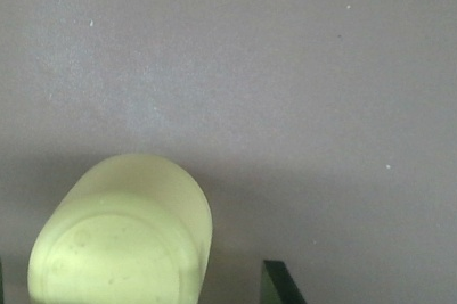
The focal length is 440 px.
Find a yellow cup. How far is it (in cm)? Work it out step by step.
Pixel: (120, 254)
Endpoints: (37, 237), (202, 280)
Size in pixels = √((202 − 37)² + (280 − 237)²) = 171 px
Real size ≈ 5.5 cm
Depth = focal length × real size / size in pixels = 440 × 5.5 / 171 = 14.2 cm
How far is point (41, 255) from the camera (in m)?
0.141
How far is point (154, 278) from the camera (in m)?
0.137
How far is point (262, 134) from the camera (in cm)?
22.2
